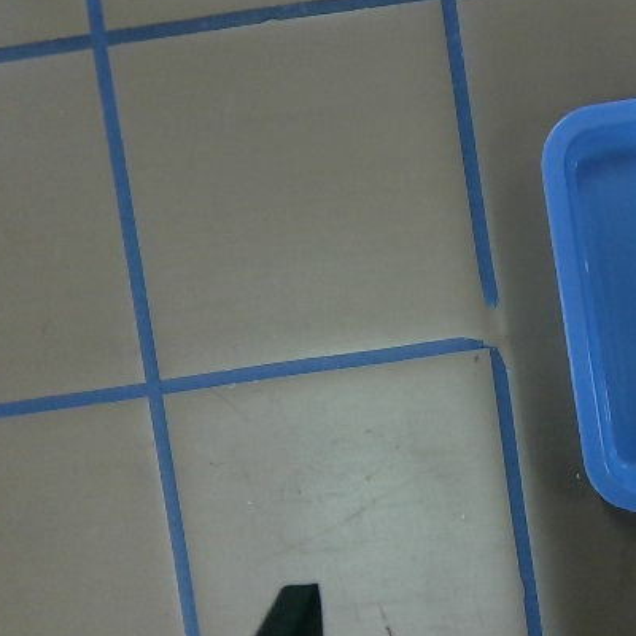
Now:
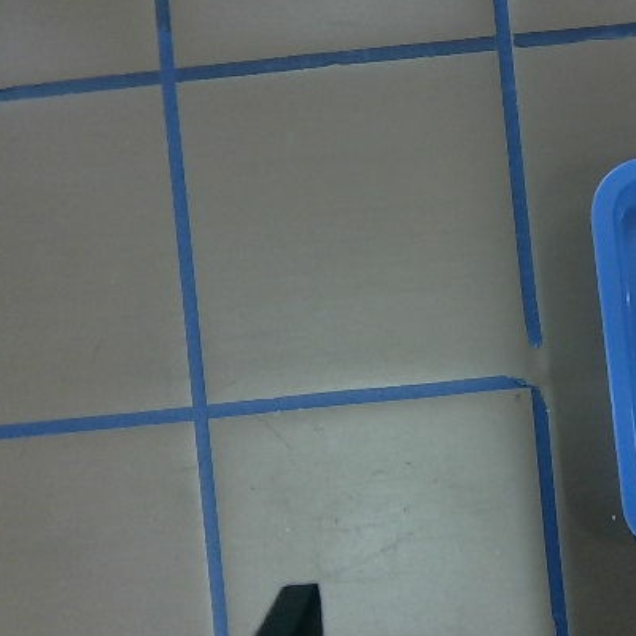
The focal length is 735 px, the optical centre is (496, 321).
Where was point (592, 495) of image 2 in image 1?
[556, 454]
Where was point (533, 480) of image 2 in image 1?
[496, 442]
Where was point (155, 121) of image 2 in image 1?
[87, 89]
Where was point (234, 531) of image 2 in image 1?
[195, 507]
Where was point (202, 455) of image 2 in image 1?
[158, 431]
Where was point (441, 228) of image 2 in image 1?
[390, 187]
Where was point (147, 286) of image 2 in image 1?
[90, 261]
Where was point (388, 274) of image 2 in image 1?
[338, 238]
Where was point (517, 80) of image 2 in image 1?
[462, 29]
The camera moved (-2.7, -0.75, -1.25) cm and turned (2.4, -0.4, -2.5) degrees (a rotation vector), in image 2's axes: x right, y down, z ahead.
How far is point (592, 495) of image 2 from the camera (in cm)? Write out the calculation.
Match in image 1: (556, 454)
Lens distortion: small
Without the rotation = (556, 454) rotated by (-2.4, 0.4, 2.5) degrees = (555, 489)
Disparity in x = 555 - 592 = -37 px
Pixels from centre = 555 - 496 = 59 px
Depth = (focal length · move right - pixels from centre · move ahead) / disparity = (735 · (-2.7) - 59 · (-1.25)) / (-37) = (-1984.5 - (-73.75)) / (-37) = -1910.75 / (-37) = 51.6 cm
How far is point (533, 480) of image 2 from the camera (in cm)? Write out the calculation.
Match in image 1: (496, 442)
Lens distortion: small
Without the rotation = (496, 442) rotated by (-2.4, 0.4, 2.5) degrees = (495, 474)
Disparity in x = 495 - 533 = -38 px
Pixels from centre = 495 - 496 = -1 px
Depth = (focal length · move right - pixels from centre · move ahead) / disparity = (735 · (-2.7) - (-1) · (-1.25)) / (-38) = (-1984.5 - 1.25) / (-38) = -1985.75 / (-38) = 52.3 cm
